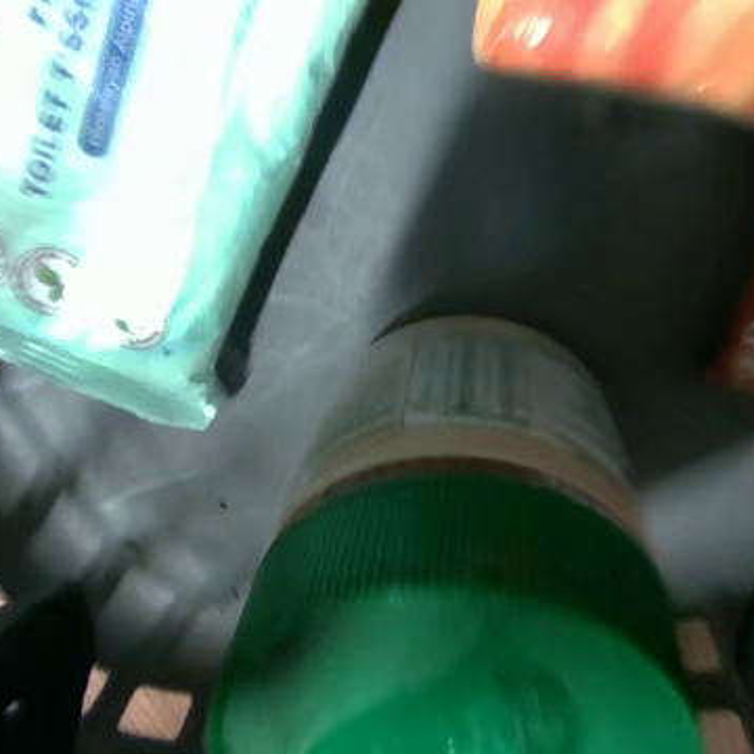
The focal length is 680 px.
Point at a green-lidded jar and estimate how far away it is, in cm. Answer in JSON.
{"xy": [457, 627], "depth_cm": 7.5}
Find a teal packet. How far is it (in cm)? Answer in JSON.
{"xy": [99, 122], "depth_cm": 11.3}
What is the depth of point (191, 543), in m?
0.188
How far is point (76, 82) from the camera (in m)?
0.110
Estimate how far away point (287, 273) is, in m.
0.149
